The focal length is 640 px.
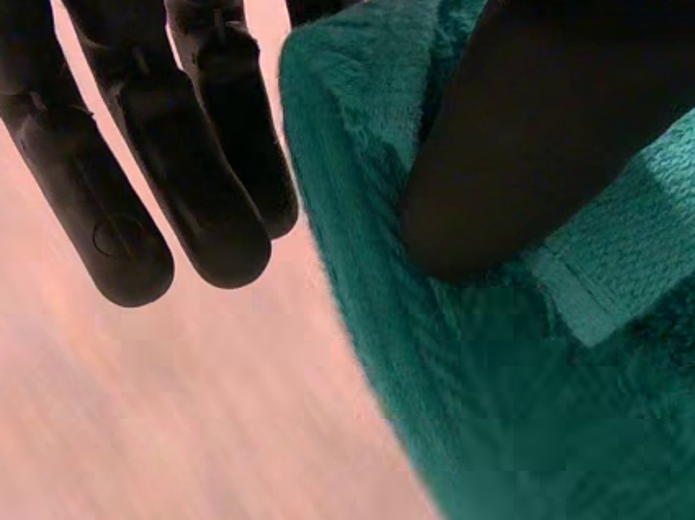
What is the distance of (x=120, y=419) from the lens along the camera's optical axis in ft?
1.582

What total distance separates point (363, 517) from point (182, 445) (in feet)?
0.492

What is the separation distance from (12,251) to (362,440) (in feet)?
1.053

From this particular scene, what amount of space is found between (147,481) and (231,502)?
66 mm

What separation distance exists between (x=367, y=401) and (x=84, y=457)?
0.732 feet

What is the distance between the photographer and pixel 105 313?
0.501m

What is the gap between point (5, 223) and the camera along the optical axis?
510 mm

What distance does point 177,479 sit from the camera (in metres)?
0.476

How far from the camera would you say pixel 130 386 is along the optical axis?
0.489m

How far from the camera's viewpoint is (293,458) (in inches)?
19.22

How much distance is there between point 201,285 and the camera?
515 mm

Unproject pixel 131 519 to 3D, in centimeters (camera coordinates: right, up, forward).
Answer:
(-16.3, -19.6, 46.5)

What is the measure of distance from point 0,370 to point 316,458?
0.843 ft

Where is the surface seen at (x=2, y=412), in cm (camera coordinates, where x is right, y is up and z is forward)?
(-26.7, -11.8, 47.4)

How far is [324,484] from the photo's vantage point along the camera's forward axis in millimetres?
486

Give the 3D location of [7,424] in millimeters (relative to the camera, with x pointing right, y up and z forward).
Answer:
(-263, -127, 472)

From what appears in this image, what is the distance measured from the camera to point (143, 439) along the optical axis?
48.0cm

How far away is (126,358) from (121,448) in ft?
0.228
